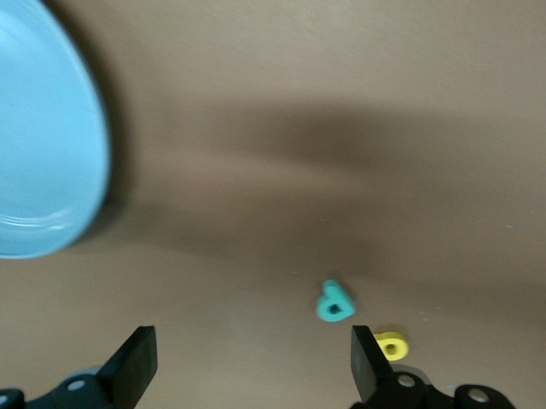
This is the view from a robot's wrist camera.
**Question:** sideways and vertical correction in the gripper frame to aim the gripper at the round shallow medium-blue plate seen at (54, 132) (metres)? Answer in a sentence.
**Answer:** The alignment correction needed for the round shallow medium-blue plate seen at (54, 132) in gripper coordinates is 0.135 m left and 0.107 m up.

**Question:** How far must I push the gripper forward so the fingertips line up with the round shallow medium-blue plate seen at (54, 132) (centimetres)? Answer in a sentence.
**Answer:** In the gripper's forward direction, the gap from the tips to the round shallow medium-blue plate seen at (54, 132) measures 6.0 cm.

